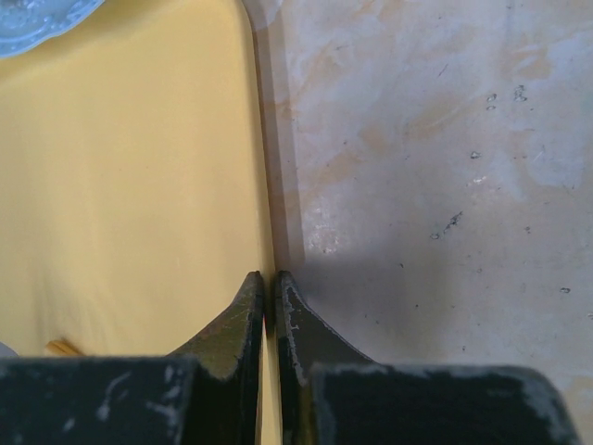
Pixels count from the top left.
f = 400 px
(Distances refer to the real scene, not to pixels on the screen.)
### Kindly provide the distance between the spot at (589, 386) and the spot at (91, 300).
21.6 centimeters

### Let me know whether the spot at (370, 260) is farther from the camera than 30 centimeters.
No.

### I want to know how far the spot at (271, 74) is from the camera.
The spot at (271, 74) sits about 14.7 centimeters away.

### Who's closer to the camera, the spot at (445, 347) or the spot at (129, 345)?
That would be the spot at (445, 347).

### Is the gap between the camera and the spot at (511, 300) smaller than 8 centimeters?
No.

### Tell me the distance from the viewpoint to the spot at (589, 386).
The spot at (589, 386) sits about 10.8 centimeters away.

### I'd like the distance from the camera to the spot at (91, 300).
Around 21.2 centimeters.

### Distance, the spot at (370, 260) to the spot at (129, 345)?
They're about 13.6 centimeters apart.

